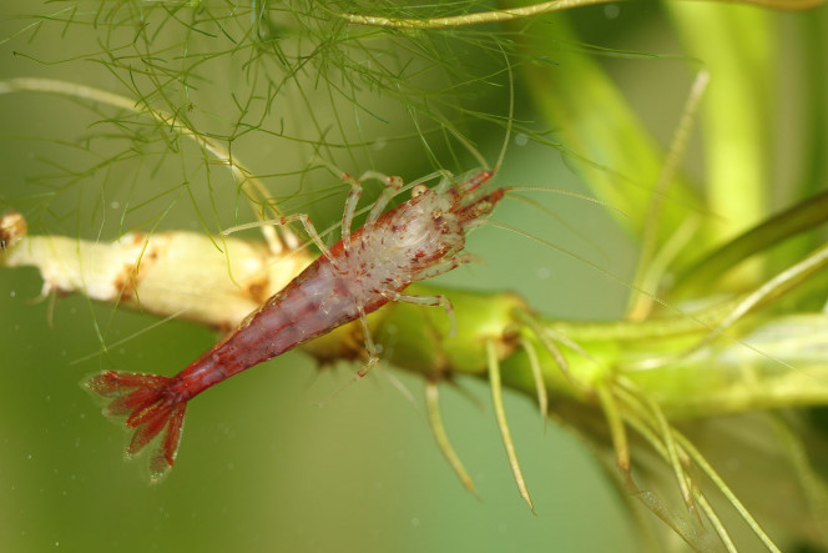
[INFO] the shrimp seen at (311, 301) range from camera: 56 millimetres
